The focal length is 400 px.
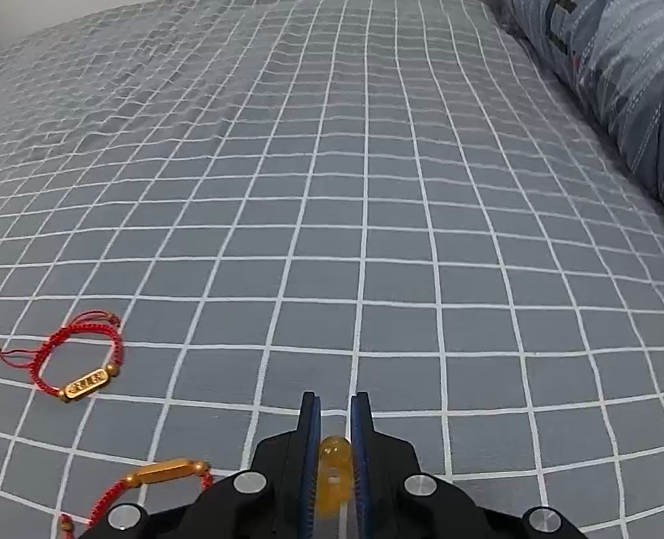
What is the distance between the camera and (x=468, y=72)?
0.55m

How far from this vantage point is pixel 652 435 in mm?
168

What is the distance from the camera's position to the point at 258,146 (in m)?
0.40

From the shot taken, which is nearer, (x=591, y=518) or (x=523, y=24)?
(x=591, y=518)

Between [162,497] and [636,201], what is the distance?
0.51 m

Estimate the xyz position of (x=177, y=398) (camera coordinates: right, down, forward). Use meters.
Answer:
(-0.085, 0.069, 0.200)

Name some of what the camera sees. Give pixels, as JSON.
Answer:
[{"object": "amber bead bracelet", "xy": [333, 472]}]

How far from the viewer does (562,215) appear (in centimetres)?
32.2

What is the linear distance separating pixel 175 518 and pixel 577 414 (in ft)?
0.69

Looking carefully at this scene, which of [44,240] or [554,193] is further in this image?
[554,193]

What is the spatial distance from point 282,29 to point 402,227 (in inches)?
21.17

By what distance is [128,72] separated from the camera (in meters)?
0.58

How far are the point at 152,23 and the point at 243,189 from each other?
26.44 inches

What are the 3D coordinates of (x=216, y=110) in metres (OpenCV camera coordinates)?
(-0.142, -0.199, 0.457)

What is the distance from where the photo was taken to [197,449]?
0.592 ft

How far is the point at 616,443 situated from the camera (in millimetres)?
170

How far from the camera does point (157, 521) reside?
65 millimetres
